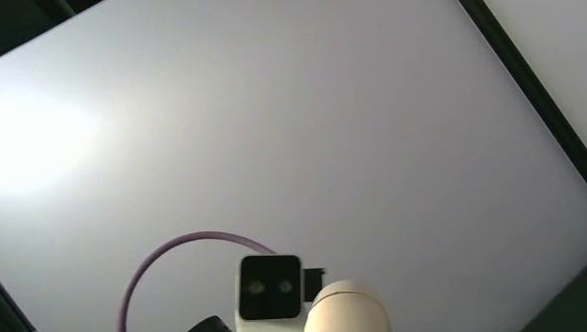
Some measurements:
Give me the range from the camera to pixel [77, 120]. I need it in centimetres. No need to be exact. 75
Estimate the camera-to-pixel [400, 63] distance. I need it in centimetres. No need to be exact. 83
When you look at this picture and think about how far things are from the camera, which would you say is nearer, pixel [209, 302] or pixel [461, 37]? pixel [209, 302]
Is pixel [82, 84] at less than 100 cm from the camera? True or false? True.
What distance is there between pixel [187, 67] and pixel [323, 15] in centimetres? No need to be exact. 28
